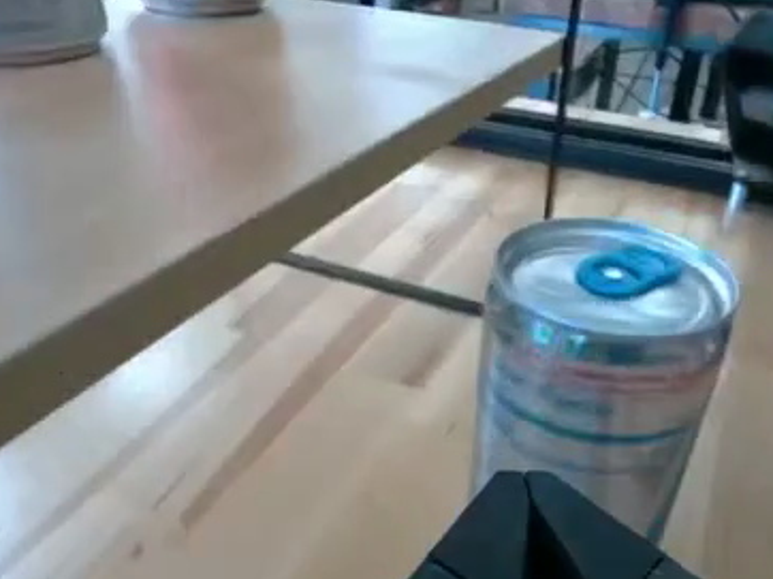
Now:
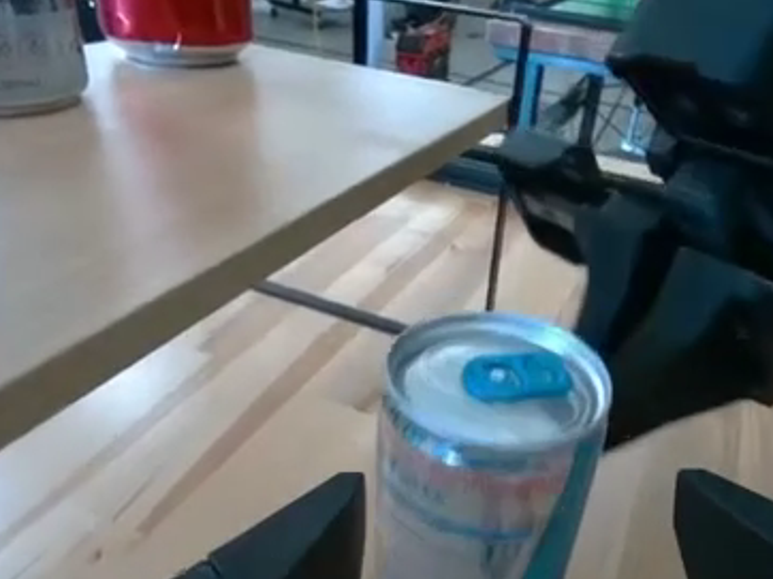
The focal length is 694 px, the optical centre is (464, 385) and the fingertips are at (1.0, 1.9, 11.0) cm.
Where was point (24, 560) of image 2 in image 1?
[61, 557]
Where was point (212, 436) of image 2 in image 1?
[254, 418]
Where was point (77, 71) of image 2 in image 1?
[94, 13]
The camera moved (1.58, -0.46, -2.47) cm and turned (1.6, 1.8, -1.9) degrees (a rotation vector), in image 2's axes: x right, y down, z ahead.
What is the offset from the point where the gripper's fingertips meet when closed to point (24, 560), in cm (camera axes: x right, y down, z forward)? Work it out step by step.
Same point in image 1: (61, 557)
Lens distortion: small
Without the rotation = (61, 557) rotated by (-1.6, -1.8, 1.9) degrees = (22, 567)
Disparity in y = 567 − 560 = 7 px, too small to triangulate
Estimated depth ≈ 26.0 cm
Right of the camera ≈ -16.7 cm
Down from the camera ≈ 6.7 cm
From the fingertips = (right, down, depth) − fingertips = (-16.7, 6.7, 26.0) − (1.0, 1.9, 11.0) = (-17.7, 4.8, 15.0) cm
Between the fingers? no
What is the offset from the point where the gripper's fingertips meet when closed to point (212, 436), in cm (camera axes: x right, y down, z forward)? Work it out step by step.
Same point in image 1: (254, 418)
Lens distortion: small
Without the rotation = (254, 418) rotated by (-1.6, -1.8, 1.9) degrees = (228, 430)
Disparity in x = 228 − 212 = 16 px
Pixels from centre = 228 − 464 = -236 px
Depth = (focal length × move right − pixels from centre × move ahead) / disparity = (694 × 1.58 − (-236) × (-2.47)) / 16 = (1096.52 − 582.92) / 16 = 513.6 / 16 = 32.1 cm
Right of the camera = (x − centre x) × depth / focal length = (212 − 464) × 32.1 / 694 = -11.7 cm
Down from the camera = (y − centre y) × depth / focal length = (436 − 385) × 32.1 / 694 = 2.4 cm
From the fingertips = (right, down, depth) − fingertips = (-11.7, 2.4, 32.1) − (1.0, 1.9, 11.0) = (-12.7, 0.5, 21.1) cm
Between the fingers? no
